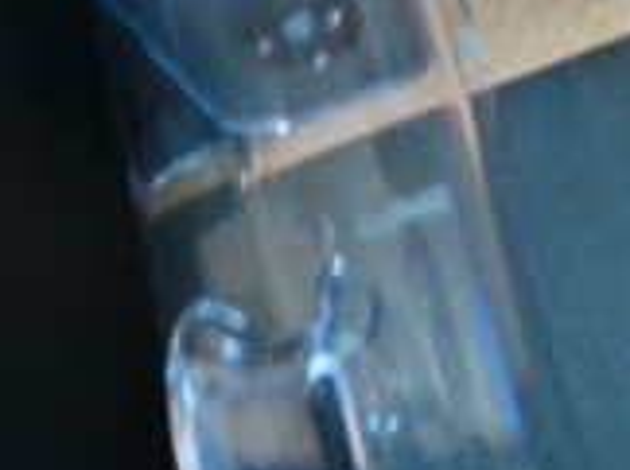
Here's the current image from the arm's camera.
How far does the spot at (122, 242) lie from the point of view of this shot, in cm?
Approximately 24.4 centimeters
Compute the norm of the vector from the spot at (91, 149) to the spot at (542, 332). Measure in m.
Approximately 0.221 meters
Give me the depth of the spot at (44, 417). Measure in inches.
Approximately 7.6 inches
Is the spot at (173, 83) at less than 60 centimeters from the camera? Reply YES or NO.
YES
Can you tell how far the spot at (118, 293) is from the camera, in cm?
Approximately 23.4 centimeters
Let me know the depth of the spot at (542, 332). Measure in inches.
Approximately 16.5 inches
